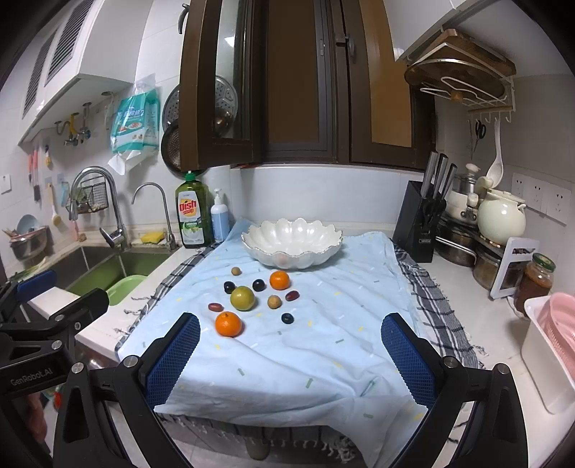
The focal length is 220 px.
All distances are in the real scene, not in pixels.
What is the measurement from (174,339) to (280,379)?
236mm

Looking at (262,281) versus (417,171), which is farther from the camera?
(417,171)

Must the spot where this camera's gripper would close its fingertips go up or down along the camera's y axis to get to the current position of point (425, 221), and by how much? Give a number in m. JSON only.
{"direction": "up", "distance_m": 0.109}

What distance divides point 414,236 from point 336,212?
0.284 meters

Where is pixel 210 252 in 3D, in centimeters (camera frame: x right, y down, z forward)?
(-24.9, 1.5, 65.6)

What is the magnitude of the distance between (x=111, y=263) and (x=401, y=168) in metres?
1.221

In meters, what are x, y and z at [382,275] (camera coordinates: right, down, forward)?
(0.230, 0.069, 0.522)

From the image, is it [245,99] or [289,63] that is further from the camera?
[289,63]

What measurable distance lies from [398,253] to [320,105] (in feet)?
2.038

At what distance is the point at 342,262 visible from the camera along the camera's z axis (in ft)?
1.970

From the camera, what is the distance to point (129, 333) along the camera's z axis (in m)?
0.322

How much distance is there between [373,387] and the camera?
0.777 ft

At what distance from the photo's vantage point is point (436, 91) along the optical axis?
43.3 centimetres

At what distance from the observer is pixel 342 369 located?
0.902 ft

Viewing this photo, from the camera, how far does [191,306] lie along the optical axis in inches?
16.37

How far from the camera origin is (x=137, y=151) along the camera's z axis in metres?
0.617

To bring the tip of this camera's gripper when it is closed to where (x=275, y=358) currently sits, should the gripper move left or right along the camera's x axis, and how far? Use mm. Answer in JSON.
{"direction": "left", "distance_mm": 24}

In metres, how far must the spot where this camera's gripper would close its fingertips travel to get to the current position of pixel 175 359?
0.073

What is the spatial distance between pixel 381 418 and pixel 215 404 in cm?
21.3

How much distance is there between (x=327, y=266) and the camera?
0.582 m

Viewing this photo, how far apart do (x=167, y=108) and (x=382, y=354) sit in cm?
96.9

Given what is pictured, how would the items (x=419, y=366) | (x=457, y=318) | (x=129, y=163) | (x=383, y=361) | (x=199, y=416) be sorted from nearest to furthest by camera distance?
1. (x=419, y=366)
2. (x=199, y=416)
3. (x=383, y=361)
4. (x=457, y=318)
5. (x=129, y=163)

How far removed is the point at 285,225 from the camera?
2.445 feet

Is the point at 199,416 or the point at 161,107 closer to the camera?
the point at 199,416

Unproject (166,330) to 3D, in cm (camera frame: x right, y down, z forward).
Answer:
(-23.4, 15.5, 34.8)

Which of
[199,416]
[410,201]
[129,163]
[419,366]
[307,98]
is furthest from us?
[307,98]

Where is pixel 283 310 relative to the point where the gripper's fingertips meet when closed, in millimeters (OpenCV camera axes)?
(-16, 85, 290)
